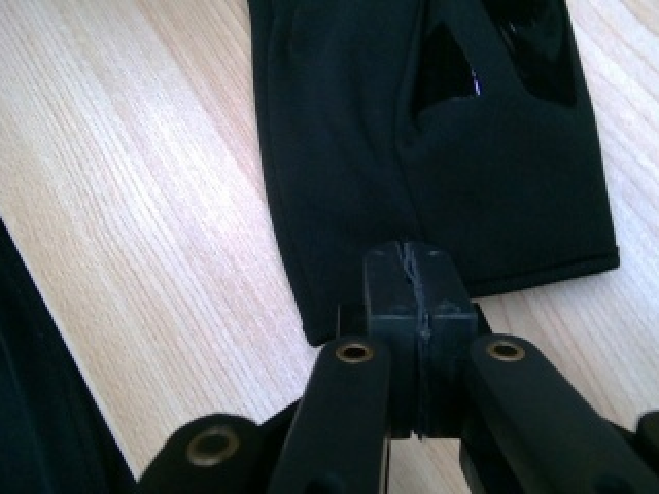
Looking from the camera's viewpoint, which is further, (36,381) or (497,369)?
(36,381)

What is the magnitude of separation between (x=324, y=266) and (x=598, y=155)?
0.09 meters

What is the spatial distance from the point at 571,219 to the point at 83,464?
0.19 metres

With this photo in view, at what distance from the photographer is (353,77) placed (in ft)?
0.47

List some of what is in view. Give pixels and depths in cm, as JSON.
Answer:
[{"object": "cuff", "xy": [445, 175], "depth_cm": 11.7}]

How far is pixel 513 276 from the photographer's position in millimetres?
115

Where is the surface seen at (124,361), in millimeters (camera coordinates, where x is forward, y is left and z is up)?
(150, 66, -37)

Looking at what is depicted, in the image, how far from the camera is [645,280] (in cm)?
12.1

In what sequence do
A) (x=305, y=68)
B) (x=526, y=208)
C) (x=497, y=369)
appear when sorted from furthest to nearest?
(x=305, y=68) → (x=526, y=208) → (x=497, y=369)

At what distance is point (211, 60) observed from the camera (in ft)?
0.52

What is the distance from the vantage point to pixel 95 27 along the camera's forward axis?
0.17 m

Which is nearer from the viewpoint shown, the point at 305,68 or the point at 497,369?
the point at 497,369

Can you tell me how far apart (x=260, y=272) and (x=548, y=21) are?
0.370 feet

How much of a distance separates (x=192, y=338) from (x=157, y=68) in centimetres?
9.5

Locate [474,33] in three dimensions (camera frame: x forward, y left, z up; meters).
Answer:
(0.122, -0.041, 0.060)

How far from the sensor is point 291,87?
0.15 meters

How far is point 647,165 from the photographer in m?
0.12

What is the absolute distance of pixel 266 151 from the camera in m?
0.15
